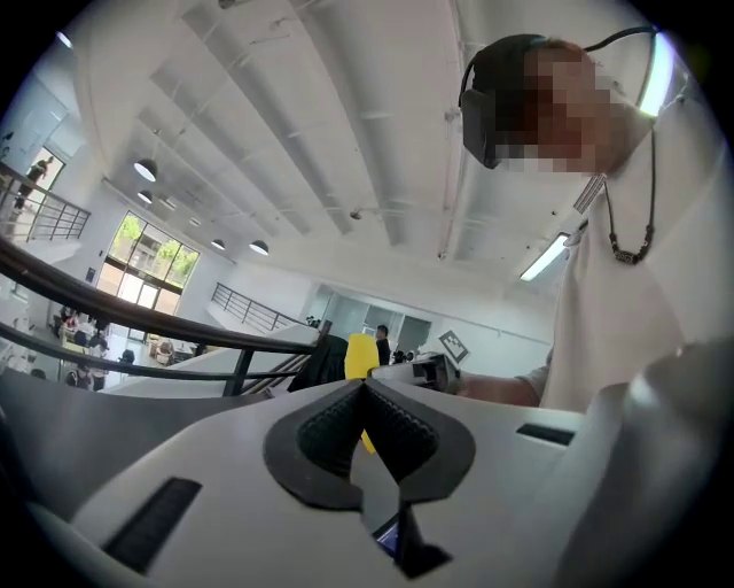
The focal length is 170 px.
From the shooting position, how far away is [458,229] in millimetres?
2399

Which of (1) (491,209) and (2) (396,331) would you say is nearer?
(1) (491,209)

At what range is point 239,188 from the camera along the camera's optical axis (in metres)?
3.346

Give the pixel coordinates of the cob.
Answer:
(360,356)

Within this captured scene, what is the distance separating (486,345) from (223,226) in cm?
812.8

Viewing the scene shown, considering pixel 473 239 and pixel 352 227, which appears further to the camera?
pixel 352 227

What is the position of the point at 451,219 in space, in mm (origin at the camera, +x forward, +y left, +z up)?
(2294, -1293, 1082)

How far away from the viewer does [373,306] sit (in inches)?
207.08

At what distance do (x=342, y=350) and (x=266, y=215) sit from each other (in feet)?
15.446

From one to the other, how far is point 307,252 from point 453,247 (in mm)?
3697

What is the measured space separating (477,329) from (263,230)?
6.177 m

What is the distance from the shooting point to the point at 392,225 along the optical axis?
3.308 meters

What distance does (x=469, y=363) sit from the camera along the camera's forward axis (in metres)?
2.755

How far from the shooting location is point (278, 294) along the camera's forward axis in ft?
14.961

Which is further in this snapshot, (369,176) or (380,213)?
(380,213)

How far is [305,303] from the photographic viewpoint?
168.76 inches

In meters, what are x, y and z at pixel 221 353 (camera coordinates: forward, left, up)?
(1.703, 1.731, -0.736)

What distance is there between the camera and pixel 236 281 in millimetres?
5275
